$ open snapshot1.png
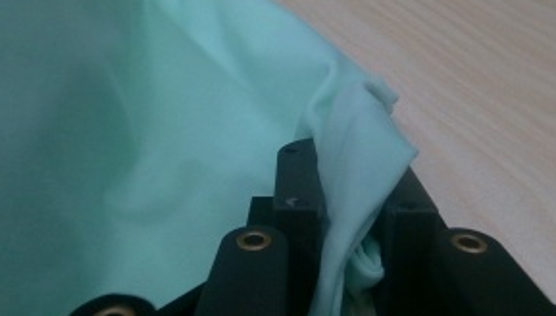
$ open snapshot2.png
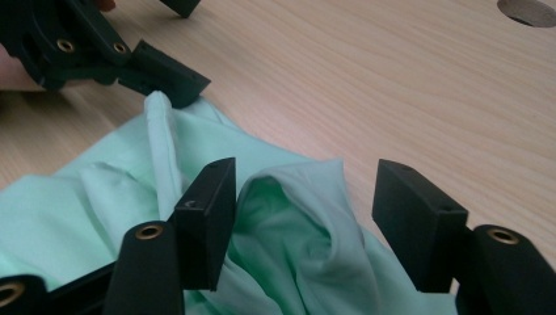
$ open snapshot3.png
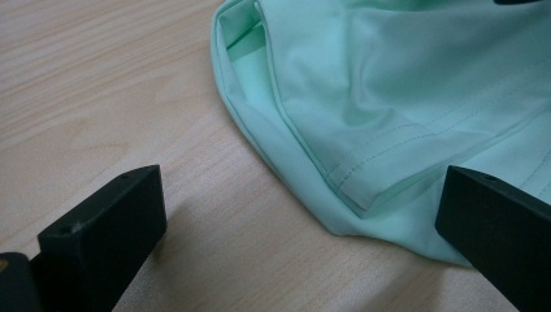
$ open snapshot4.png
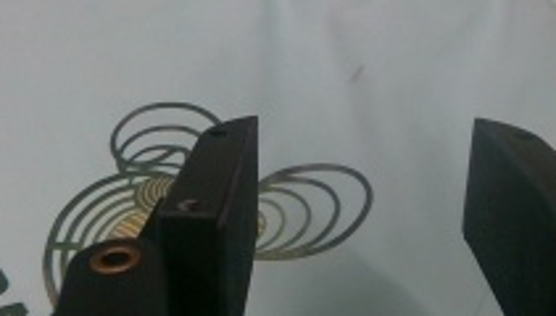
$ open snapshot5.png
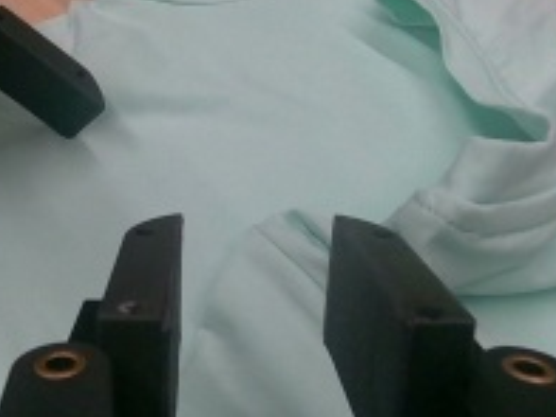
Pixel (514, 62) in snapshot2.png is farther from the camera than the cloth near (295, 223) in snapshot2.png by 3.8 in.
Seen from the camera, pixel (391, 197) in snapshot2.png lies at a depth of 3.4 in.
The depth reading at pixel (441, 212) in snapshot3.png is 3.3 in.
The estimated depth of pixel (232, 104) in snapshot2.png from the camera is 6.7 in.
